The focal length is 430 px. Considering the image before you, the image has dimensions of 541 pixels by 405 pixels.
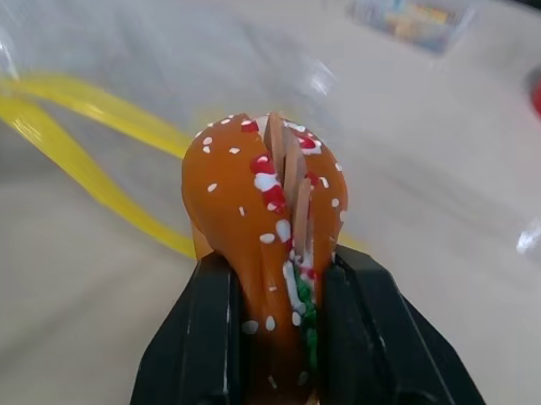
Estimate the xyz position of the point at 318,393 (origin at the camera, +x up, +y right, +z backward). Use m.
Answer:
(-0.033, 0.008, -0.074)

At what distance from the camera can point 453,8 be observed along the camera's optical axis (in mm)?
436

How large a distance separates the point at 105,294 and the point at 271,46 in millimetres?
239

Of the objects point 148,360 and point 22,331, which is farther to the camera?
point 22,331

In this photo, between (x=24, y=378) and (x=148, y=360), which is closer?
(x=148, y=360)

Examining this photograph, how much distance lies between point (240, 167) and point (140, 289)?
0.100 m

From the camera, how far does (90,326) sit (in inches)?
5.73

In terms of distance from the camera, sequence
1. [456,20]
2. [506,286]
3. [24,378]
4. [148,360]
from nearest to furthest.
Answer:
[148,360], [24,378], [506,286], [456,20]

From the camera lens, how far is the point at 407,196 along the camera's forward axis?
23.4 cm

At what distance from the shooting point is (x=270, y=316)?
0.228ft

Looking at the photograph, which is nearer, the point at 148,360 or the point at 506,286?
the point at 148,360

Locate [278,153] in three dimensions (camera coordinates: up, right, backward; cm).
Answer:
(1.0, 0.1, -8.5)

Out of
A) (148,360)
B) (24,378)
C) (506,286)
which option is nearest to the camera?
(148,360)

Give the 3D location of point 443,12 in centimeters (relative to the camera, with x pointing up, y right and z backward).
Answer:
(18.1, 16.4, -42.0)

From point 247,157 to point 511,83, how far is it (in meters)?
0.361

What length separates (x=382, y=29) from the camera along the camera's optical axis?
0.391m

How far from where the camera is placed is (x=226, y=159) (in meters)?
0.081

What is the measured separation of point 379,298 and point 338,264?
13 millimetres

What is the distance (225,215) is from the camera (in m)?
0.076

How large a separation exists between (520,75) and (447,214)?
22.2cm

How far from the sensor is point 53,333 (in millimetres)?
141

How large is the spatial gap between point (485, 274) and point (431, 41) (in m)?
0.249

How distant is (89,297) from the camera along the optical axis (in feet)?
0.502
